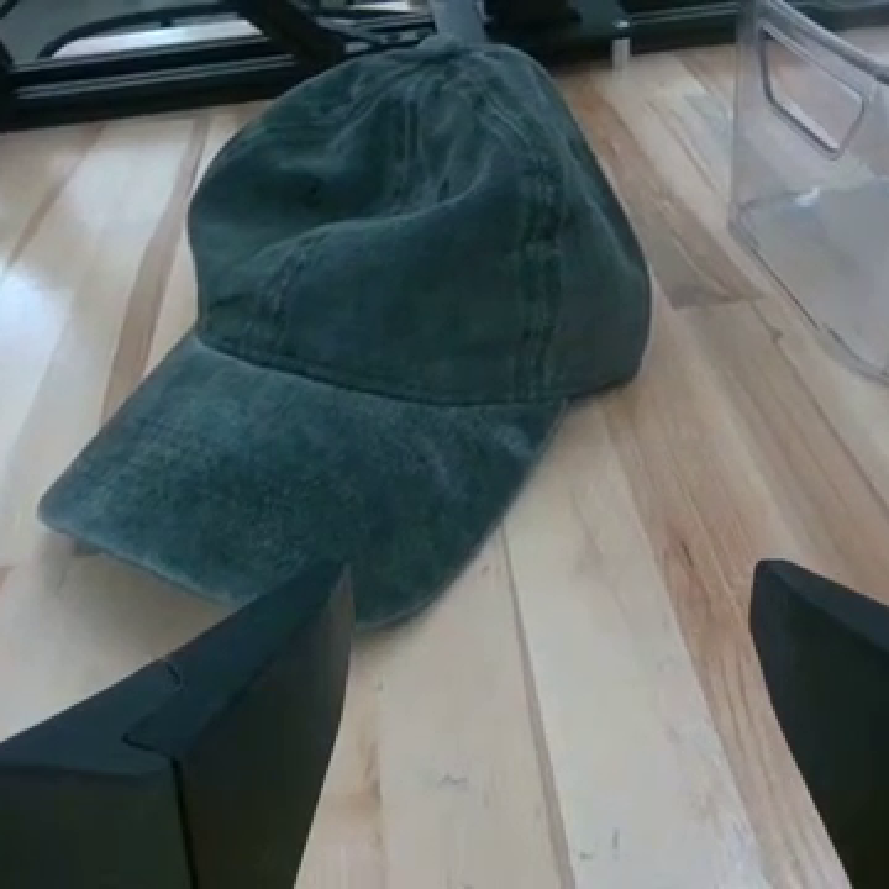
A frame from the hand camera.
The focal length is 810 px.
Suppose the brim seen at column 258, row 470 stays put and the gripper edges right from the camera's view. Does the gap between them shrink? Format: JSON -> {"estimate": "no"}
Suppose you stand behind the camera facing the same way. Which shoulder, left or right, is the brim closer to? Format: JSON -> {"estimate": "left"}
